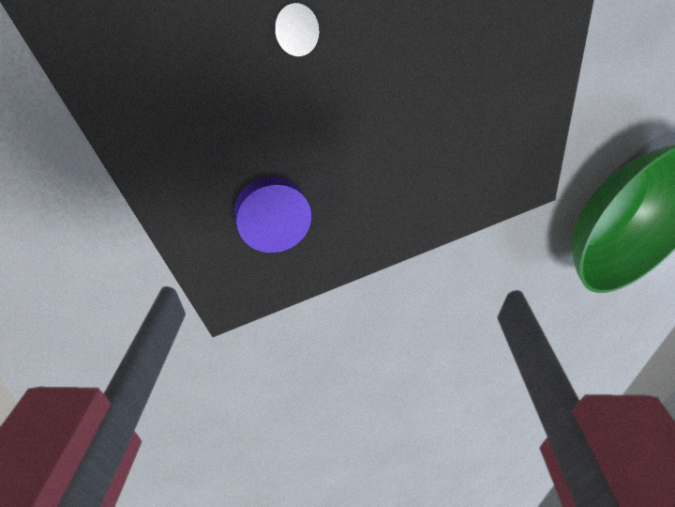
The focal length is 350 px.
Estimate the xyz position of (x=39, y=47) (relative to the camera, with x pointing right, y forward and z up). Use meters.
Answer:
(-0.114, 0.136, 0.079)

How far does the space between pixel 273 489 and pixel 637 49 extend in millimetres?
481

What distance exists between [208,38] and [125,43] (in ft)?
0.11

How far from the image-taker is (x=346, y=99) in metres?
0.18

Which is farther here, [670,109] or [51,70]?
[670,109]

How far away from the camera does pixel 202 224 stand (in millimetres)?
194

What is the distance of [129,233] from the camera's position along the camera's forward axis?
18.4 centimetres

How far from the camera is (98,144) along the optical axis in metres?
0.16

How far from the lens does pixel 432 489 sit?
20.57 inches

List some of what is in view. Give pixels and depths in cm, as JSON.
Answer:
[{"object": "cap", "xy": [272, 214], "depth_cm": 19.1}, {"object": "bowl", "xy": [627, 223], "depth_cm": 32.6}, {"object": "coin", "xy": [296, 29], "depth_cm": 15.9}]

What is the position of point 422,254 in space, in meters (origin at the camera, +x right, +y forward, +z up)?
(0.063, 0.263, -0.001)

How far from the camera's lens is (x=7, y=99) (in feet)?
0.46

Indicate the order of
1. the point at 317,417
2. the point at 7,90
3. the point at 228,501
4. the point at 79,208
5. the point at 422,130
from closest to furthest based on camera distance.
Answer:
the point at 7,90 → the point at 79,208 → the point at 422,130 → the point at 317,417 → the point at 228,501

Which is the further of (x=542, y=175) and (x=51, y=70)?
(x=542, y=175)

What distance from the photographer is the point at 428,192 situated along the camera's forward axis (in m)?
0.23

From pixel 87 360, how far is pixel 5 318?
0.05 metres

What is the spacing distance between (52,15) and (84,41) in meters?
0.01

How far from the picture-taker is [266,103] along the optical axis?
0.568 ft
